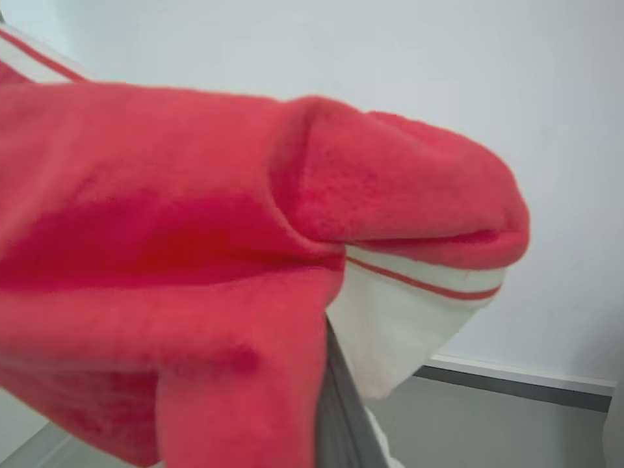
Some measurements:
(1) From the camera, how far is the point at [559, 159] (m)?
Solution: 0.44 metres.
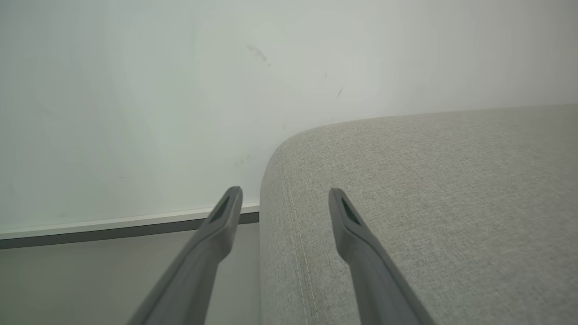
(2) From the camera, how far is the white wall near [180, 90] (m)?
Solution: 0.42 metres.
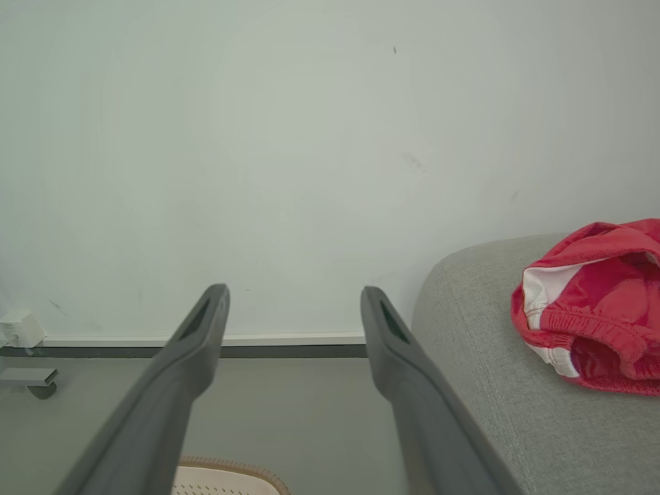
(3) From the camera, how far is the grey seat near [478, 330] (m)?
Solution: 0.34 metres.
